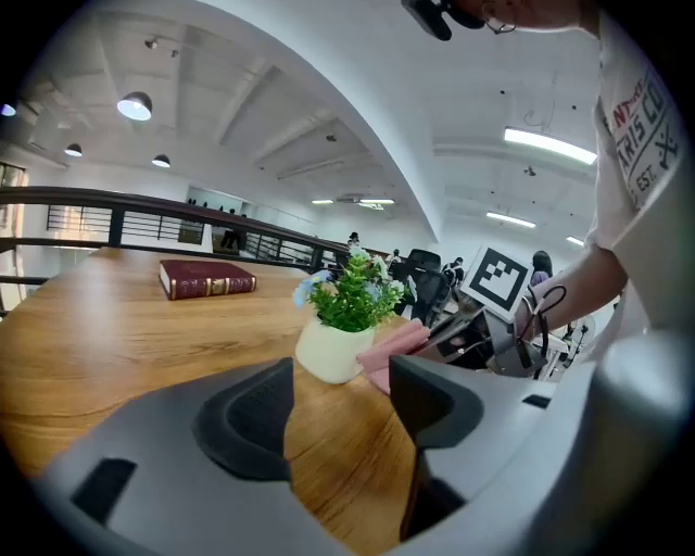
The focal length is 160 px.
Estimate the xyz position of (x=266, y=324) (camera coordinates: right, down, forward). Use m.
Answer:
(-0.148, 0.085, 0.289)

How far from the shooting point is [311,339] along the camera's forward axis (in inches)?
8.06

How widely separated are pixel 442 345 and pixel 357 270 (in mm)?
143

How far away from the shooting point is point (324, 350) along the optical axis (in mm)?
195

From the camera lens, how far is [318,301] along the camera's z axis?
0.634ft

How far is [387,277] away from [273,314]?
0.254m

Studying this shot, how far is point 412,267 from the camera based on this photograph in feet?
4.607

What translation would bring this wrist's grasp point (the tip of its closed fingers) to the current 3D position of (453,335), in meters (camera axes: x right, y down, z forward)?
(0.119, 0.012, 0.057)

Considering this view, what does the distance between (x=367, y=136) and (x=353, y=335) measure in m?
1.772

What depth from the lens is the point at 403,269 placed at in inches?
57.16

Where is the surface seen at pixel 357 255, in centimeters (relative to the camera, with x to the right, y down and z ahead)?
(1.8, -3.2, 22.2)

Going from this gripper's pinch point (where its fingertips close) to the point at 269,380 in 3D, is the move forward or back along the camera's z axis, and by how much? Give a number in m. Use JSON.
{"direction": "back", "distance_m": 0.050}

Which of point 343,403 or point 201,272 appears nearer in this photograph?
point 343,403

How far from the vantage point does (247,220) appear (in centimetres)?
77.6

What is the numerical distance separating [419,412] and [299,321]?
0.313 metres

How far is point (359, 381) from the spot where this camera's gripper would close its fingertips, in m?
0.135

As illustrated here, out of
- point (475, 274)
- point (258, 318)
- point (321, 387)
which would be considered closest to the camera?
point (475, 274)

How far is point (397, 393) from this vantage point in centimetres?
7.8

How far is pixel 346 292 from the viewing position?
21.6 cm

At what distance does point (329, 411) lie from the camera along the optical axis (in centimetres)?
15.0

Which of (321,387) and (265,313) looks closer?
(321,387)

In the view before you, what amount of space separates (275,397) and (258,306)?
0.329m

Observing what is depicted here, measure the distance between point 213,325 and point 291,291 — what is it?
31.6cm

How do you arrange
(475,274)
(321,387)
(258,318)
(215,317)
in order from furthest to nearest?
(258,318)
(215,317)
(321,387)
(475,274)

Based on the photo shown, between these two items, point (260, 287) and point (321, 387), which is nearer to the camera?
point (321, 387)

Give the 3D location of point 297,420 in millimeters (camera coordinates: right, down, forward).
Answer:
(-47, 138, 128)

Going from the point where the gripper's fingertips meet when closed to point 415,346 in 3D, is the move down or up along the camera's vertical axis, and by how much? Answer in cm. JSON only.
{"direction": "down", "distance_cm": 4.2}
